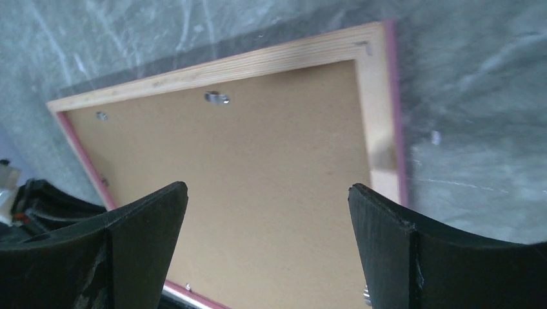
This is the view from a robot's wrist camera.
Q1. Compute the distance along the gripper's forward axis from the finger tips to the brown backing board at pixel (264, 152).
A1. Roughly 6.5 cm.

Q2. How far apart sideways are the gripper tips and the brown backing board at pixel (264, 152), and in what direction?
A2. Probably 0.6 cm to the left.

